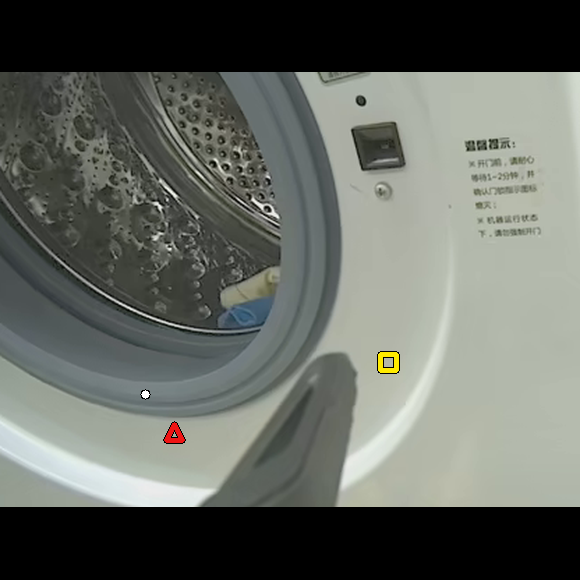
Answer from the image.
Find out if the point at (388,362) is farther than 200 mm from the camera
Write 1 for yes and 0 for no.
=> 1
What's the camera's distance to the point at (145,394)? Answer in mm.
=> 516 mm
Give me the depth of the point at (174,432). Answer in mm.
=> 528 mm
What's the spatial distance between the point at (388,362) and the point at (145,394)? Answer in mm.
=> 194 mm
